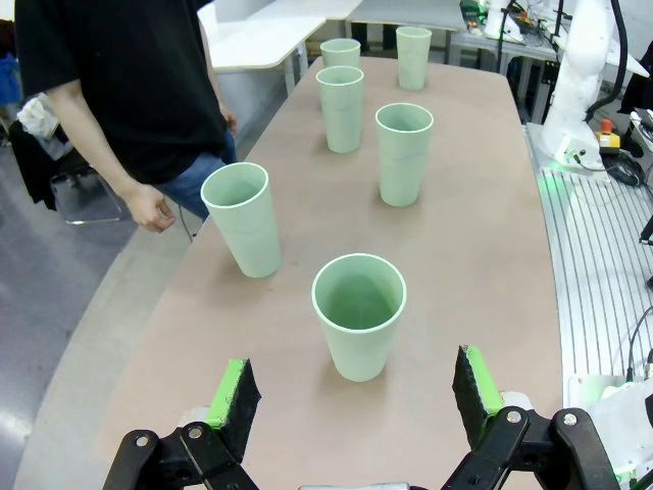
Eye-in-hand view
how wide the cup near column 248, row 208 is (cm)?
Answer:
7.6 cm.
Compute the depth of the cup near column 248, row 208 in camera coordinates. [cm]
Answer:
43.9 cm.
